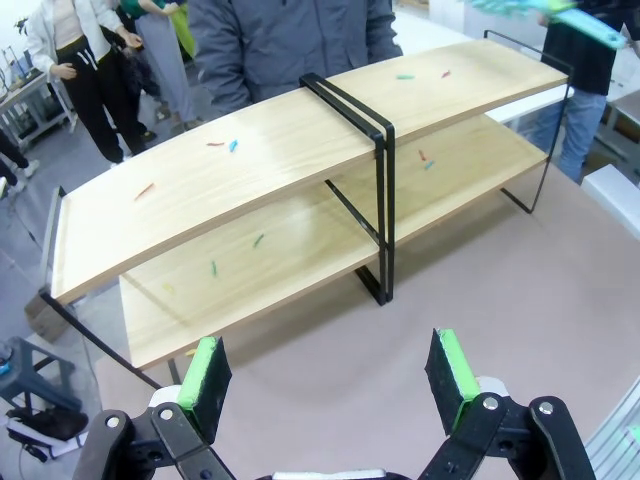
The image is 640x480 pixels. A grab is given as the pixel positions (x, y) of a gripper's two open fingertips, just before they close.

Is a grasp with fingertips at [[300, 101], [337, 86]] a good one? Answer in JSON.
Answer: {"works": false, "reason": "off_balance"}

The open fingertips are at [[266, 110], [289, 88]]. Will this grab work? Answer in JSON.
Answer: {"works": false, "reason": "misses"}

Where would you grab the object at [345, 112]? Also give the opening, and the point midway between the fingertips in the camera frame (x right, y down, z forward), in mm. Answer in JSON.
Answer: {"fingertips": [[333, 123], [360, 98]], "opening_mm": 68, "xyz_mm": [35, -171, 437]}

